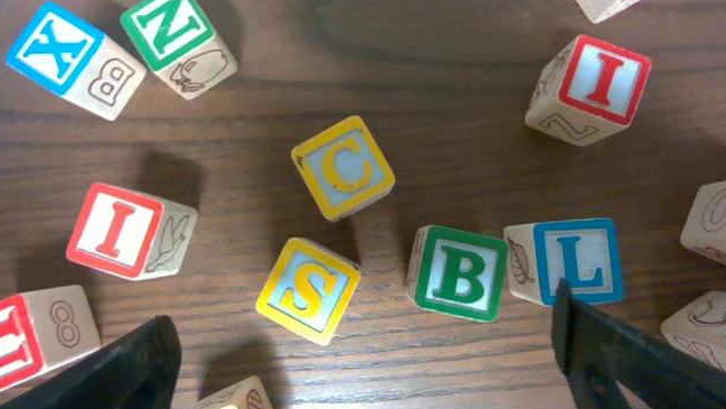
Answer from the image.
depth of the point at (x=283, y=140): 173 mm
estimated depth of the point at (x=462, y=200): 170 mm
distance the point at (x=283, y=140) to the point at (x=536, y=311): 135 mm
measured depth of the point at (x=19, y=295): 136 mm
